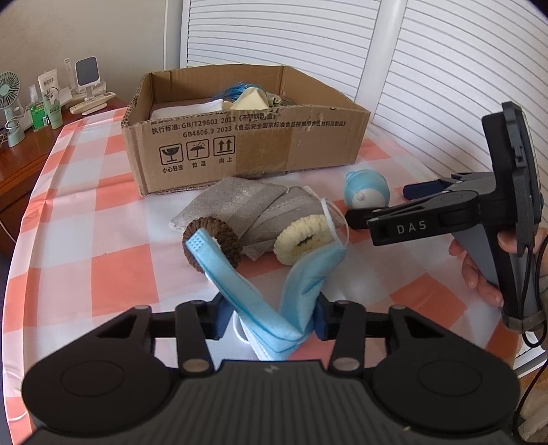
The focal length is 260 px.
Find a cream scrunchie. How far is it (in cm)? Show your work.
Location: (307, 233)
Edges: (275, 253), (327, 223)
Apparent span = √((327 - 275)² + (253 - 223)²) = 60 px
Actual span ≈ 4.3 cm
Depth = focal length × actual span / apparent span = 260 × 4.3 / 60 = 18.6 cm
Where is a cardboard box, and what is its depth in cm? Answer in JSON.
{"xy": [189, 152], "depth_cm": 21.3}
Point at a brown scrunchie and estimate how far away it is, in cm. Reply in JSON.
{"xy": [219, 230], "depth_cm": 17.5}
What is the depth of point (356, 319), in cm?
8.5
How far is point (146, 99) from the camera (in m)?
0.30
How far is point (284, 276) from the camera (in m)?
0.19
